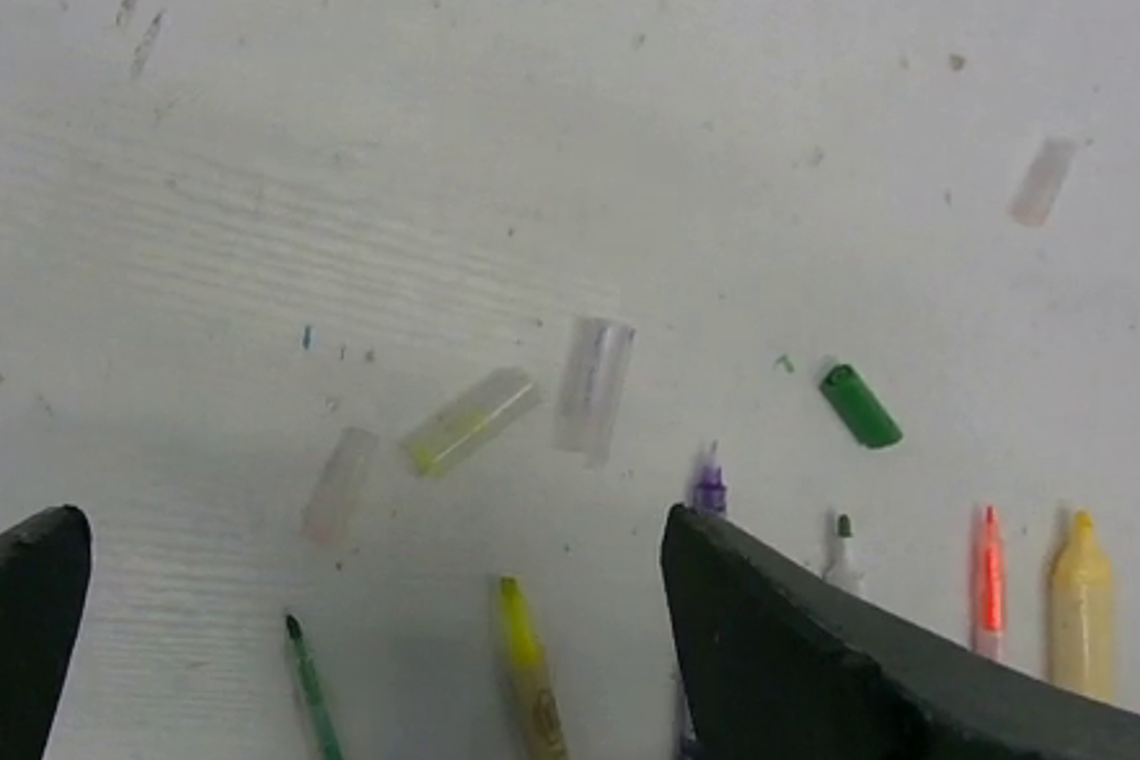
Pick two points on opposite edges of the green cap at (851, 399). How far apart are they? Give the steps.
True span ~ 3.2 cm
Endpoints: (830, 370), (886, 445)
Span in the image = sqrt((886 - 830)**2 + (445 - 370)**2) = 94 px
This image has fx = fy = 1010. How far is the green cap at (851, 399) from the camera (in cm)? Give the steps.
Depth = focal length * true span / span in the image = 1010 * 3.2 / 94 = 34.4 cm
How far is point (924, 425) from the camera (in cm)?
35.2
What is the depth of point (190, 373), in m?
0.262
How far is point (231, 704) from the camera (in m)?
0.271
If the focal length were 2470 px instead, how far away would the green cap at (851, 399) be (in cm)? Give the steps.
Depth = focal length * true span / span in the image = 2470 * 3.2 / 94 = 84.1 cm
